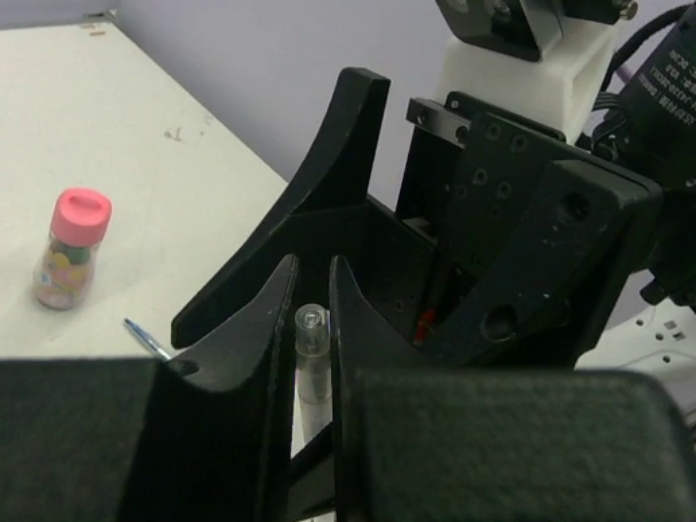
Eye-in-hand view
* **the pink-capped bottle at (x=82, y=210) aperture needed (centimetres):** 4
* **Euclidean the pink-capped bottle at (x=82, y=210)–the grey pen at (x=139, y=332) (centimetres):** 15
* **front-most of the grey pen at (x=139, y=332), the pink-capped bottle at (x=82, y=210):** pink-capped bottle
